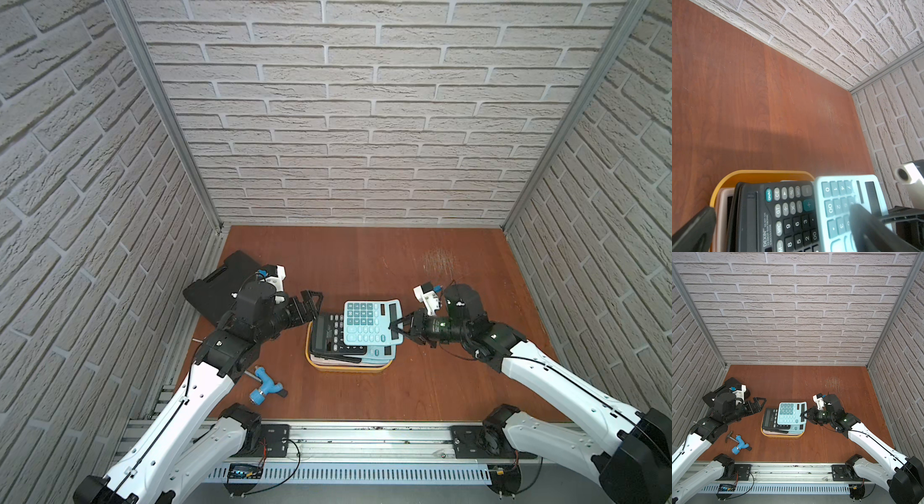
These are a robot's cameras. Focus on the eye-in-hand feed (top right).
> How should I move — left/right, up/down — so the gripper aims at the black calculator at (x=781, y=217)? Give it in centimetres.
Left: 0.3 cm, down: 11.4 cm
> Tool tip moves 14 cm along its heading. Still short of the black calculator at (x=781, y=217) afterwards?
Nope
